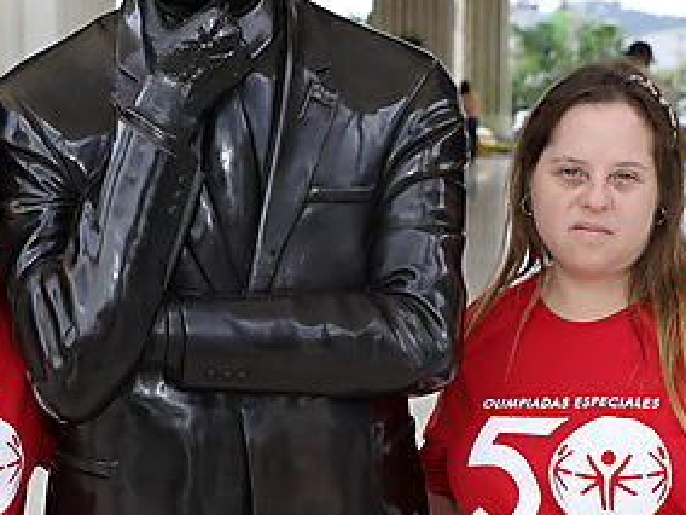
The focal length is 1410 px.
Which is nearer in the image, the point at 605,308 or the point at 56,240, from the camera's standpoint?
the point at 56,240

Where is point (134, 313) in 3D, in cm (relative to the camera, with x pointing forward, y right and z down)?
(151, -23, 6)

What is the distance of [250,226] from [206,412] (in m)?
0.23

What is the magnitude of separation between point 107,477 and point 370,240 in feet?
1.41

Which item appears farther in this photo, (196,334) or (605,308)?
(605,308)

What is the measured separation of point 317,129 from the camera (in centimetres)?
169

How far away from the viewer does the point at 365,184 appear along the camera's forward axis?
170cm

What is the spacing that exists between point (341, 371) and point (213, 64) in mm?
375

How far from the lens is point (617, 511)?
6.13 ft

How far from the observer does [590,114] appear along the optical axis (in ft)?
6.27

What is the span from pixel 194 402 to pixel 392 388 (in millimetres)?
244

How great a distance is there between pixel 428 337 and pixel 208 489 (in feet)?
1.08

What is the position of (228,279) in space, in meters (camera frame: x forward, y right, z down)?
(1.69, -0.14, 0.03)

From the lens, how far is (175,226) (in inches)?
60.8

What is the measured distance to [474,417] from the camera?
1960 mm

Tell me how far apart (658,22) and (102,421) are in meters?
54.8

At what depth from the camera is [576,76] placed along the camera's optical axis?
1966 mm

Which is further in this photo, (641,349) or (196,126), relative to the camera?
(641,349)

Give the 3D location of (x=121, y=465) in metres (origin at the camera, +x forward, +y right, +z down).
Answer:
(1.71, -0.27, 0.25)

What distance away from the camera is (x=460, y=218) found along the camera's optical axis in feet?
5.71

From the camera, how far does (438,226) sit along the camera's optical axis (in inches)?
66.4
